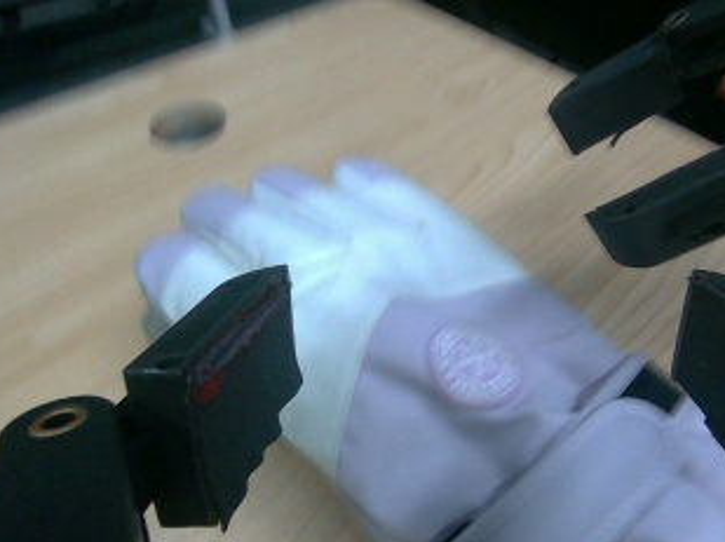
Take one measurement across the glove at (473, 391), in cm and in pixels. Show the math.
Physical span ≈ 9.9 cm
Edges: (354, 506), (564, 305)
Span in the image = √((564 - 354)² + (506 - 305)²) = 291 px
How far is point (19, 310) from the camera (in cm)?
24.6
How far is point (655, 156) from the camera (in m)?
0.352
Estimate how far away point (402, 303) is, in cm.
16.5
